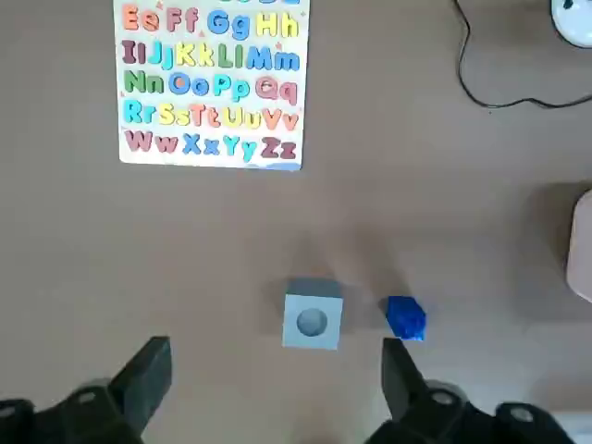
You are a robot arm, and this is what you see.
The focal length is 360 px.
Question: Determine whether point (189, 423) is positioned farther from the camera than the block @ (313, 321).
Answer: yes

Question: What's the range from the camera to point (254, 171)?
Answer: 0.598 meters

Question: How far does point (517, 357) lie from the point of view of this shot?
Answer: 0.667 meters

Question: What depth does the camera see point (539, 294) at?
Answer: 0.641 meters

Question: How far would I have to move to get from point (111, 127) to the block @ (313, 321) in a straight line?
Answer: 0.457 meters

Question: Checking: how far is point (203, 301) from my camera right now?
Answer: 0.647 meters

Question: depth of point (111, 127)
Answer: 0.584 meters

